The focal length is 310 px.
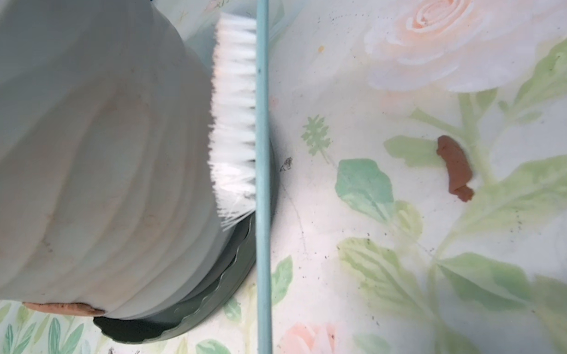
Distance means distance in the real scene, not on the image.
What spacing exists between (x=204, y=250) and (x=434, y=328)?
0.13m

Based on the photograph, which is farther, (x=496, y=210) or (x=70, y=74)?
(x=496, y=210)

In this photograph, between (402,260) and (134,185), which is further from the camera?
(402,260)

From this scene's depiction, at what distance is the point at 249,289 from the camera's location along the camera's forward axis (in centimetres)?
21.2

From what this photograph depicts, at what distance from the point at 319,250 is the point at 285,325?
0.05m

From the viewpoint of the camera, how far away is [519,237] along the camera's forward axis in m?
0.15

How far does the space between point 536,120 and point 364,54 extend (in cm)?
12.2

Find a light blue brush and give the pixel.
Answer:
(260, 162)

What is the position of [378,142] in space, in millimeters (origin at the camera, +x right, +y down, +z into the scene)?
(61, -20, 214)

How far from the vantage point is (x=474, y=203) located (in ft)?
0.56

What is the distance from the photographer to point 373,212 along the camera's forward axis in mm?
194

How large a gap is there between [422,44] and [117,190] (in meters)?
0.21

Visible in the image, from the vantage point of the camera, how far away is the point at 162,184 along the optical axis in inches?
6.19

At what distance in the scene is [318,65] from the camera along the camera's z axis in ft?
0.91

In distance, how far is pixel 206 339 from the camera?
0.21m

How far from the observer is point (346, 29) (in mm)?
280

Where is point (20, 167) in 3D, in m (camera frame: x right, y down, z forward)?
(-0.098, -0.003, 0.108)

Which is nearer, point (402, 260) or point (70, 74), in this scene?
point (70, 74)
